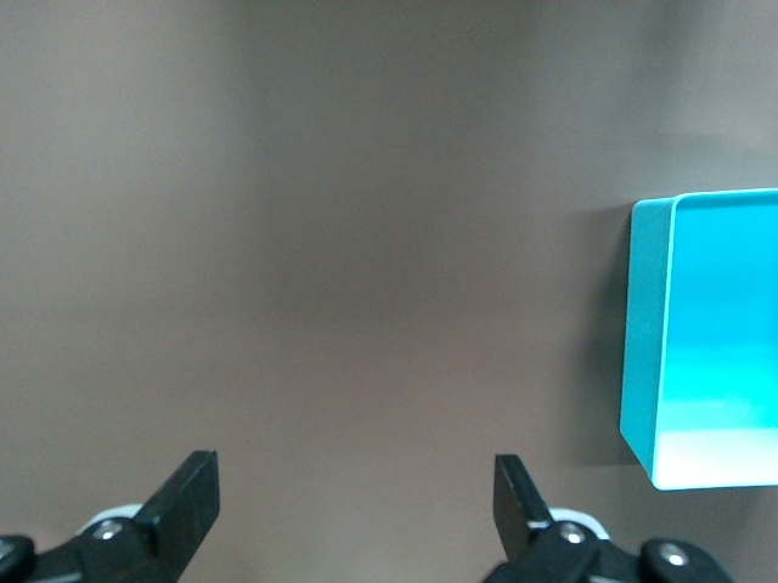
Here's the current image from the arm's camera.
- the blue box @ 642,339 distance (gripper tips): 41.1 centimetres
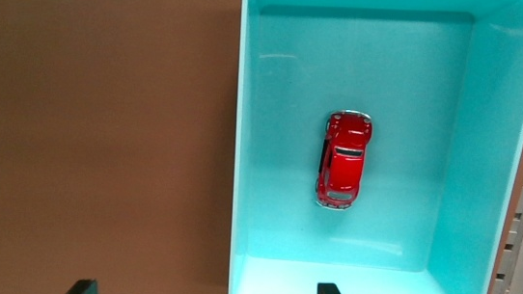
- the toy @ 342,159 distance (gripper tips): 22.9 centimetres
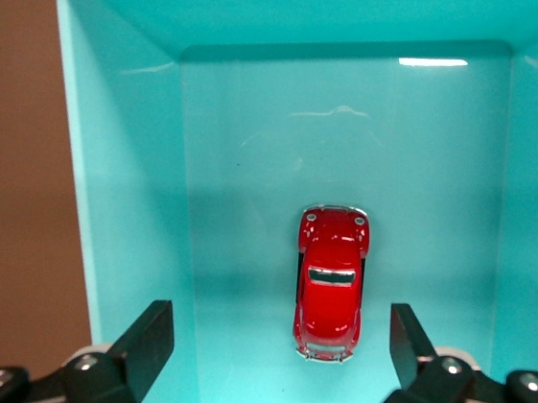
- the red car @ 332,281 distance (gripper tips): 6.6 centimetres
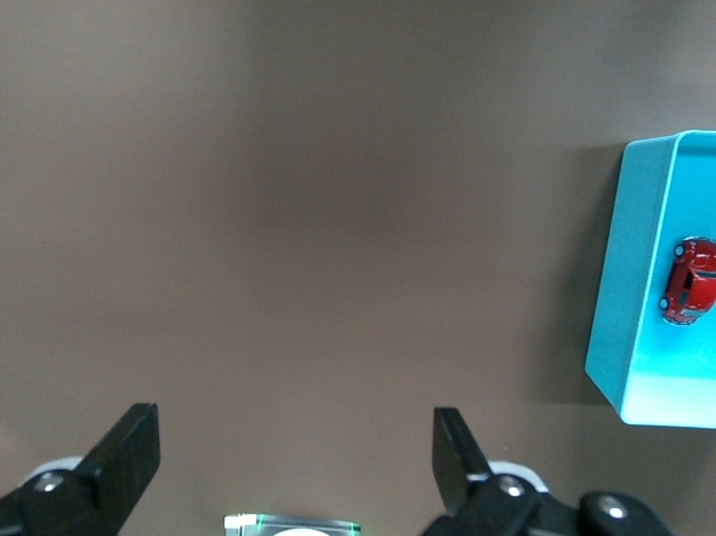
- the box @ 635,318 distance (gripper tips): 42.0 centimetres
